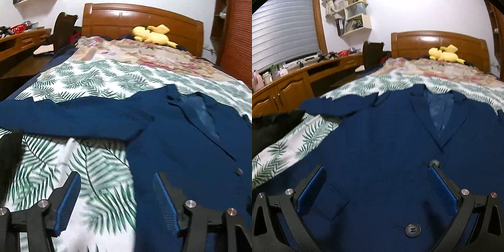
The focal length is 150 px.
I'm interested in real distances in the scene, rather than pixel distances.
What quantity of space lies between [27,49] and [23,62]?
16.0 centimetres

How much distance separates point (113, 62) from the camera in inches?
27.70

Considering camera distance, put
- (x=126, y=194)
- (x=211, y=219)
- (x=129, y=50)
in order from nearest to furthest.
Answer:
(x=211, y=219) → (x=126, y=194) → (x=129, y=50)

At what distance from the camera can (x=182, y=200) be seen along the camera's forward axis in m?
0.075

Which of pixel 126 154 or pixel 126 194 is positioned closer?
pixel 126 194

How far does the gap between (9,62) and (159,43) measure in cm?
135.9

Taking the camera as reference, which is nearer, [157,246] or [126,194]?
[157,246]

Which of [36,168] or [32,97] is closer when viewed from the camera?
[36,168]

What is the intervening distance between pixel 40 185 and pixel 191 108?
1.344 ft

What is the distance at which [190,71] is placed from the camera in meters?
0.860

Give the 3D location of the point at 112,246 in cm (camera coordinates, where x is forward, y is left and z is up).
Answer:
(13.2, 1.4, -14.0)

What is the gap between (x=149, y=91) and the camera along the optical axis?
1.468 ft

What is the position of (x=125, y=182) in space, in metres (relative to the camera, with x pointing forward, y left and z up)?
(0.213, 0.000, -0.084)

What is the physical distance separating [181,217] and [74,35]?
1528mm

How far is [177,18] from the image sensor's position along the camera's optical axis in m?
1.321

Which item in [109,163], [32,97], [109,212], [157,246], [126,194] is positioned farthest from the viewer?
[32,97]

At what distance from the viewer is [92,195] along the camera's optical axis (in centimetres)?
18.8

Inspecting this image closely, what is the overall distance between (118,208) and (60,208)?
132mm

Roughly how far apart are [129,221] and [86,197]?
6.7cm

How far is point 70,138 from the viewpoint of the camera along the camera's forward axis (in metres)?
0.253

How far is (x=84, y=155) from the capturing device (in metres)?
0.240

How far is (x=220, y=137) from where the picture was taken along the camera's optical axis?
12.97 inches

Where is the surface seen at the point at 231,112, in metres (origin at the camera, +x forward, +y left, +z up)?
(0.435, -0.375, 0.056)
